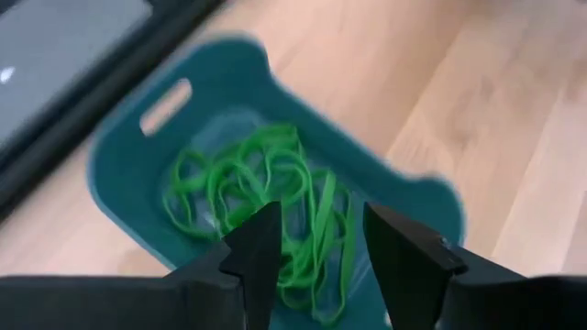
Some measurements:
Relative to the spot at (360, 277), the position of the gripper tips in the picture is higher.
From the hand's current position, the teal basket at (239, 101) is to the left.
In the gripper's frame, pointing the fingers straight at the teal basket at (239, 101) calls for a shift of 4 centimetres to the left and 3 centimetres up.
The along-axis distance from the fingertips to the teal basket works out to 9 centimetres.
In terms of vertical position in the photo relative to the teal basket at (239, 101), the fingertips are further down.
